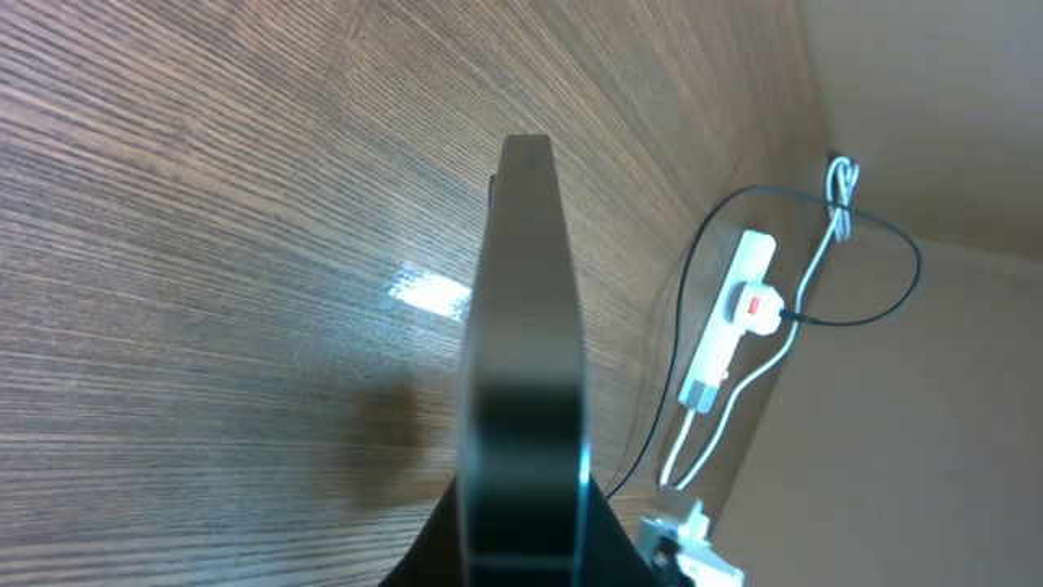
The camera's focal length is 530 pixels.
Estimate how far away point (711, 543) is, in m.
0.885
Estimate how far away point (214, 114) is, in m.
0.173
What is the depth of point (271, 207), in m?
0.195
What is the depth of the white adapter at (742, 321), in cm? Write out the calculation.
Actual size ≈ 19.9 cm
Edge pixels: (706, 412), (775, 243)
Size in the image = √((775 − 706)² + (412 − 243)²) = 183 px
Distance = focal length × actual size ÷ size in the image = 530 × 19.9 ÷ 183 = 57.6 cm
